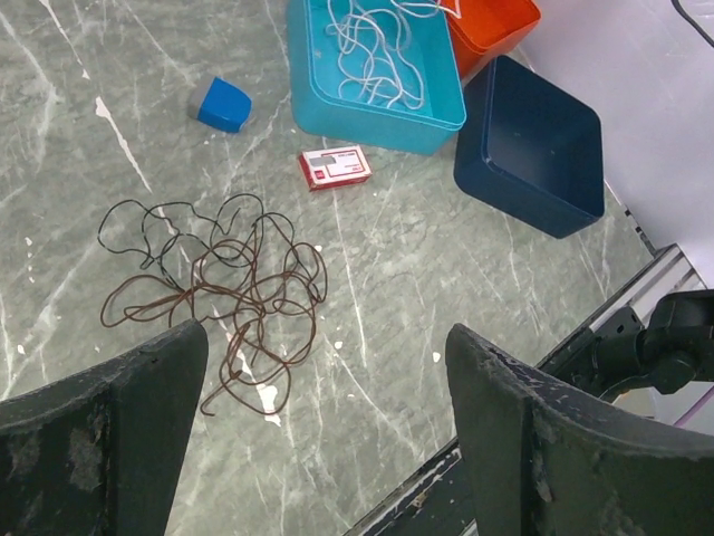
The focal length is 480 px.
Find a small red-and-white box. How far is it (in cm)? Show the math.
Position in the image: (334, 166)
Edges: (332, 148), (338, 186)
Apparent size = sqrt((338 - 332)**2 + (186 - 148)**2) = 38 px
Actual size ~ 4.1 cm
Depth = focal length * actual size / apparent size = 480 * 4.1 / 38 = 51.8 cm
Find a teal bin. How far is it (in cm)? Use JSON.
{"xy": [334, 116], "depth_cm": 48.4}
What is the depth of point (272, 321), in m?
0.425
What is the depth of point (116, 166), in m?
0.411
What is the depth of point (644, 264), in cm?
68.4
